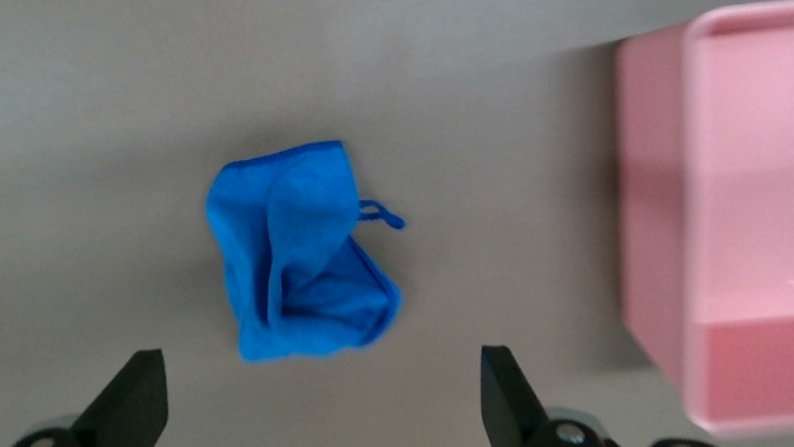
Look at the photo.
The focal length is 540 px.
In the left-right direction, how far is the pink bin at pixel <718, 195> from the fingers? 27.5 centimeters to the right
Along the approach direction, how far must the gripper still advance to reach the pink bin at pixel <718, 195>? About 22.2 centimeters
